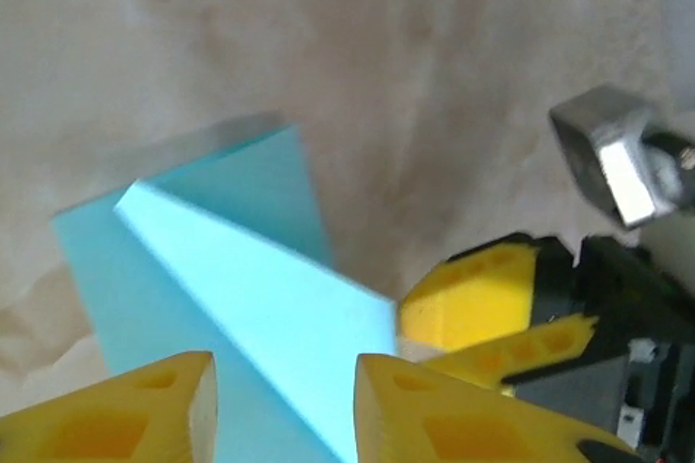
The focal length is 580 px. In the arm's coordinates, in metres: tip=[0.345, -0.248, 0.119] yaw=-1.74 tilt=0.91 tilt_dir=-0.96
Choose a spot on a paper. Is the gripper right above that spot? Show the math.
Paper: pixel (205, 257)
Going straight down, the gripper lands at: (55, 321)
Error right in the image ≈ 0.045 m
Error up in the image ≈ 0.019 m
Image right, in the arm's axes = (cos(yaw), sin(yaw)) = (cos(-1.74), sin(-1.74)) = (-0.168, -0.986)
Image up, in the arm's axes = (-sin(yaw), cos(yaw)) = (0.986, -0.168)
Move = error right × image right + error up × image up = 0.045 × (-0.168, -0.986) + 0.019 × (0.986, -0.168) = (0.011, -0.048) m
New position = tip + move = (0.345, -0.248) + (0.011, -0.048) = (0.356, -0.296) m
Length of the move = √(0.011² + (-0.048)²) = 0.049 m
Lined up (within 0.02 m)? 0.049 ≥ 0.02, so no
